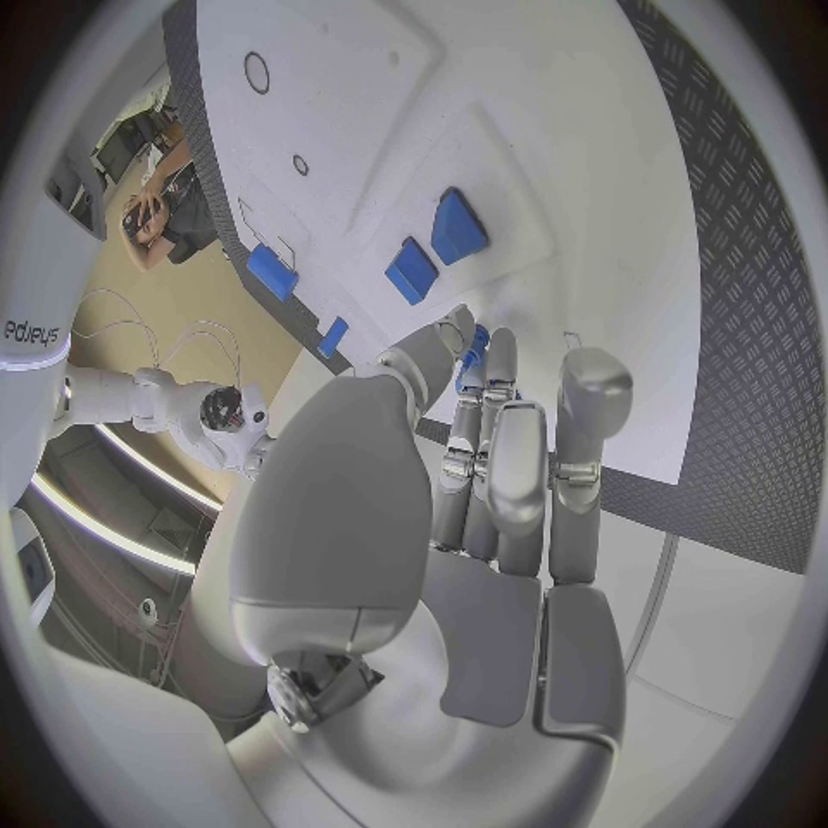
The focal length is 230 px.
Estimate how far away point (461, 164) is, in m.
0.064
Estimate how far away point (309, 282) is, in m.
0.241
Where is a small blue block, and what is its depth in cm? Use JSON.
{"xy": [413, 271], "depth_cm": 10.6}
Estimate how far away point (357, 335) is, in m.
0.244
